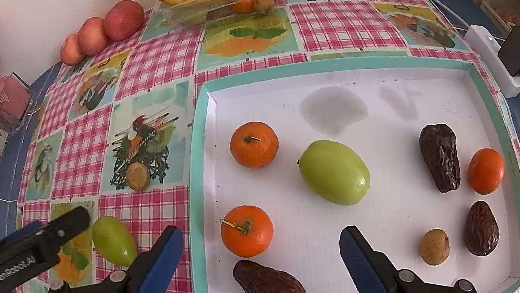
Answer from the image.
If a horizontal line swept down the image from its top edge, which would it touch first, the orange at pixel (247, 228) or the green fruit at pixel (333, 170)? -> The green fruit
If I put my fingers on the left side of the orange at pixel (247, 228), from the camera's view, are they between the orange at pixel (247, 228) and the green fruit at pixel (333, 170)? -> No
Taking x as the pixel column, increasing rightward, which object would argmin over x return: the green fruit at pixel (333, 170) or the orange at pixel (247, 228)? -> The orange
